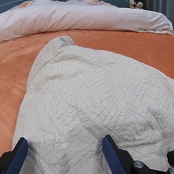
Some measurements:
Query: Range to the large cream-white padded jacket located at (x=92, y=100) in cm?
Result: 13.7
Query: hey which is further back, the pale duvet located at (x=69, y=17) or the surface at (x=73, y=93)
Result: pale duvet located at (x=69, y=17)
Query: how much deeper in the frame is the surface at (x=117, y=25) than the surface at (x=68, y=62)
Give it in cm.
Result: 65.9
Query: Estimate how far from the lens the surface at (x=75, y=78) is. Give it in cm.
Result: 16.2
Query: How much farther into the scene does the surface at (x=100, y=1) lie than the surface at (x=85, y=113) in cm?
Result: 127.2
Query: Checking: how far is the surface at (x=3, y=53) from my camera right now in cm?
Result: 59.7
